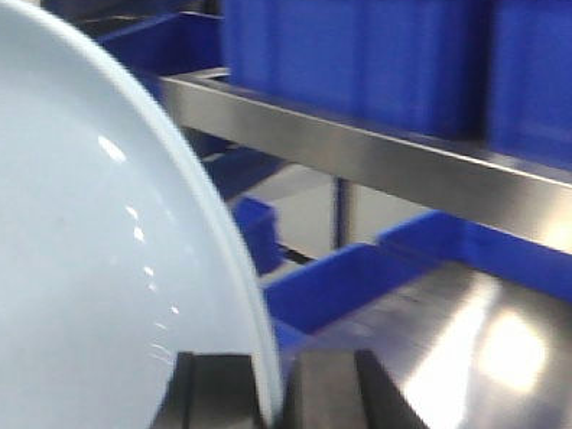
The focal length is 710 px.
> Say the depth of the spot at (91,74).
0.159 m.
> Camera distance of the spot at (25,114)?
Looks like 0.195 m.
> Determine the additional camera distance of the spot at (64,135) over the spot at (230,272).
by 0.055 m
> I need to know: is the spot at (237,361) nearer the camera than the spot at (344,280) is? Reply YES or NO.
YES.
